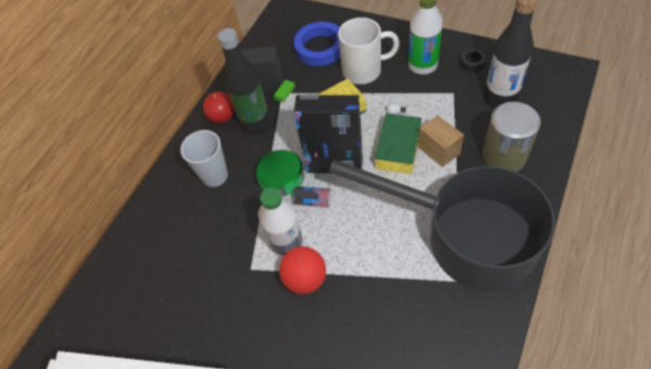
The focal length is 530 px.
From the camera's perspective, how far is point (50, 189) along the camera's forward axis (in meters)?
0.99

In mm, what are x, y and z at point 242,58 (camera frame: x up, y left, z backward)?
(214, 141, -897)

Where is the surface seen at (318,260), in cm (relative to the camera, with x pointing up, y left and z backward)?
(-11.6, 1.0, -82.0)

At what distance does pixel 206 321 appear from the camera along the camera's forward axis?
84.7 centimetres

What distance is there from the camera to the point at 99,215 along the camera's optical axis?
1.14 m

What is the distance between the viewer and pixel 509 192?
867 mm

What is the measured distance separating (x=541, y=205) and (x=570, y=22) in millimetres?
1423

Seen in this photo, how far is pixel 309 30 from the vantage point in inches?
45.17

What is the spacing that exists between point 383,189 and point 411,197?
0.04m

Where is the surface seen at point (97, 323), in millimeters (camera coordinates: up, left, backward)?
(-228, 374, -862)

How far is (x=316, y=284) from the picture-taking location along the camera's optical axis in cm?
81.5

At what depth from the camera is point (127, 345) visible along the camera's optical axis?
837 mm

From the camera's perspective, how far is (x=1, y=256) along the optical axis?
93.6cm

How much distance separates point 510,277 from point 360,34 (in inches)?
21.97

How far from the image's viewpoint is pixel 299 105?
834mm
